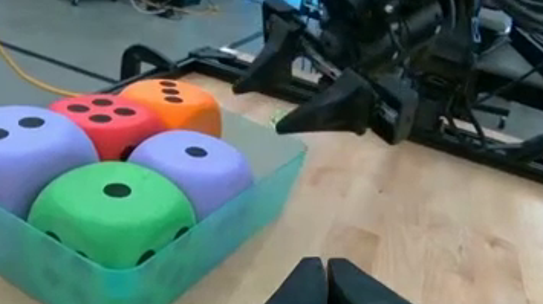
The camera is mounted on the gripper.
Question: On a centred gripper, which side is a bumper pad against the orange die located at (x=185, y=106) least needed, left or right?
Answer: Right

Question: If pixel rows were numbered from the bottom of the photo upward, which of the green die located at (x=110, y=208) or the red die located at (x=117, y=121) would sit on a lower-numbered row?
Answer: The green die

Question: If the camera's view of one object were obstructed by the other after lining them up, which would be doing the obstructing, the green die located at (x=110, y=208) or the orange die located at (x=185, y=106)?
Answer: The green die

